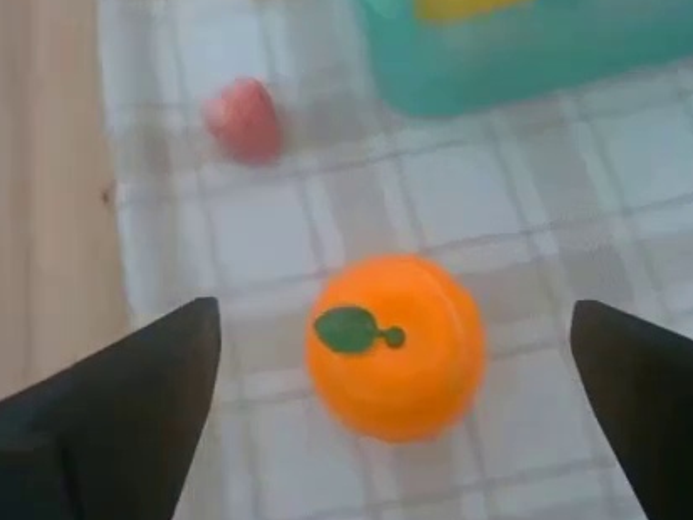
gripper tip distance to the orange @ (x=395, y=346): 3.1 cm
